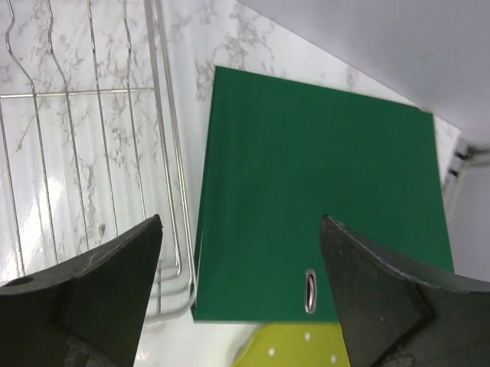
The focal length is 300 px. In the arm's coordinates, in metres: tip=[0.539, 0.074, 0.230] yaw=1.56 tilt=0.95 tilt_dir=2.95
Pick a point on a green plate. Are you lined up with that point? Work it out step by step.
Green plate: pixel (298, 348)
Where the gripper would land, going straight down: (203, 214)
Gap right in the image: about 0.125 m
Gap up in the image: about -0.171 m
Image right, in the arm's axes = (cos(yaw), sin(yaw)) = (cos(1.56), sin(1.56)) = (0.011, 1.000)
Image up, in the arm's axes = (-sin(yaw), cos(yaw)) = (-1.000, 0.011)
Move = gap right * image right + gap up * image up = 0.125 * (0.011, 1.000) + (-0.171) * (-1.000, 0.011) = (0.172, 0.123) m
Goal = tip + move = (0.539, 0.074) + (0.172, 0.123) = (0.711, 0.197) m
Length of the move = sqrt(0.172^2 + 0.123^2) = 0.211 m
Lined up (within 0.02 m)? 0.211 >= 0.02, so no
